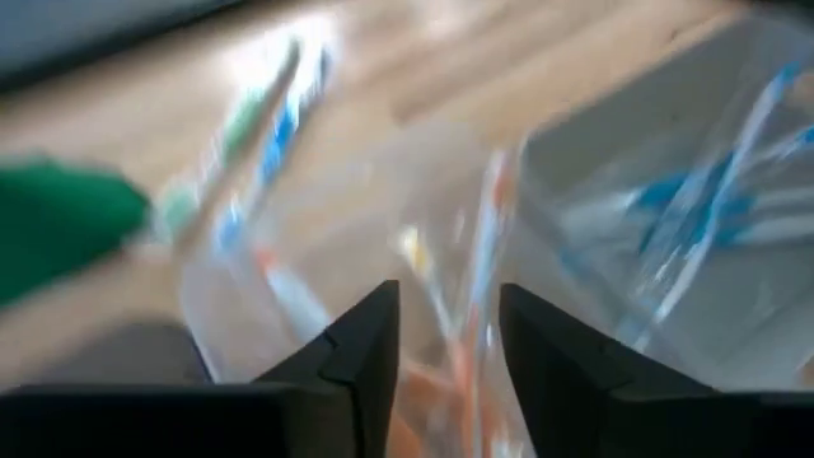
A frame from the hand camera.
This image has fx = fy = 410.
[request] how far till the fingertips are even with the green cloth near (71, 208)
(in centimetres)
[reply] 13.3
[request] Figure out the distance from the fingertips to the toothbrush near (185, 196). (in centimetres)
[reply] 22.2
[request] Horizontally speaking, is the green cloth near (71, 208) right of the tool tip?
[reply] no
